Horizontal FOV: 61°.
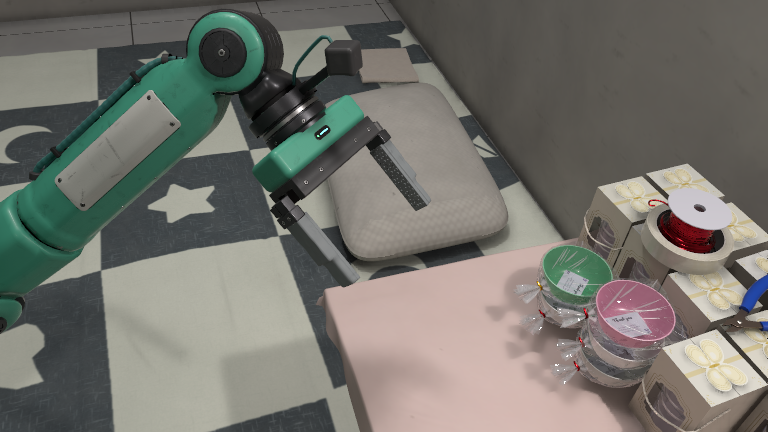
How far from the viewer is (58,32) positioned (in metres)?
1.933

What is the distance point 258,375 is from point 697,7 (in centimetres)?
89.9

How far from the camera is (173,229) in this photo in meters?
1.345

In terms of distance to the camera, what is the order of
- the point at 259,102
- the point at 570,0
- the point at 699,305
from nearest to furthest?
1. the point at 259,102
2. the point at 699,305
3. the point at 570,0

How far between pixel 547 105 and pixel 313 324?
675 millimetres

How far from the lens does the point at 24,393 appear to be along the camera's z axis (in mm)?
1051

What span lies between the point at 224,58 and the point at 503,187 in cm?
106.3

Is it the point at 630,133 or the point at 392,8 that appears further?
the point at 392,8

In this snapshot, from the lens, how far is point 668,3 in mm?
1001

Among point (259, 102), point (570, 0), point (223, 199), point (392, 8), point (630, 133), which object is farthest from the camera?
point (392, 8)

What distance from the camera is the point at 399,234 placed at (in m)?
1.273

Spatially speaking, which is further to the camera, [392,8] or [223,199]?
[392,8]

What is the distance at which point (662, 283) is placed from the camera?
2.539 feet

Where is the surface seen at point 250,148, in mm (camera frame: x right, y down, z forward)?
(-323, -163, 1564)

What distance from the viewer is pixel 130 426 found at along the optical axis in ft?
3.343

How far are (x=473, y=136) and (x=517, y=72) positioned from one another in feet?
0.752

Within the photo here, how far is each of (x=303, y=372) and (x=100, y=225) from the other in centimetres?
58.1

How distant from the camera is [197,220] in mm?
1369

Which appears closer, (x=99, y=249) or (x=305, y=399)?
(x=305, y=399)

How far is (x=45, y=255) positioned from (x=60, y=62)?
140.8 cm

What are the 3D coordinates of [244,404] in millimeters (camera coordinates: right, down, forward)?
(-228, 309, 1059)

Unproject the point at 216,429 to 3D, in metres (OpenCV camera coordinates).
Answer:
(-0.265, 0.338, 1.025)

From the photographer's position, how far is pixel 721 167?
95.6 cm
